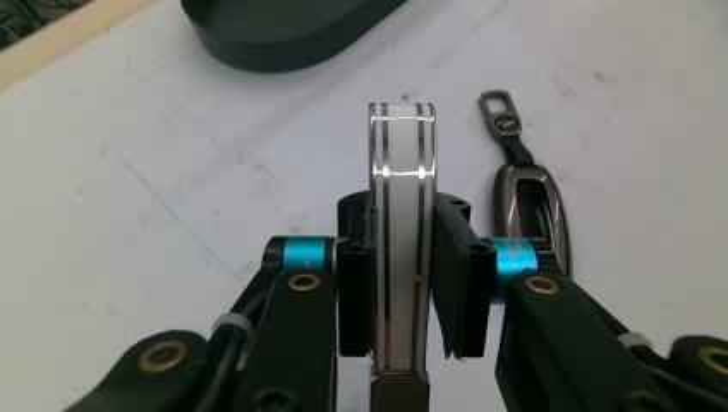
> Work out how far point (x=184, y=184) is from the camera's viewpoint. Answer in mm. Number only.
247
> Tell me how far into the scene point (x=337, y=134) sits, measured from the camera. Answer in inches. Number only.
10.2
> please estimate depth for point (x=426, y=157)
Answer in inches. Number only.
3.6
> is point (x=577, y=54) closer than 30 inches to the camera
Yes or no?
Yes.
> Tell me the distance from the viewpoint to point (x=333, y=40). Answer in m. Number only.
0.282
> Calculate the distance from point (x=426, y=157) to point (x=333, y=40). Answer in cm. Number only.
22.6
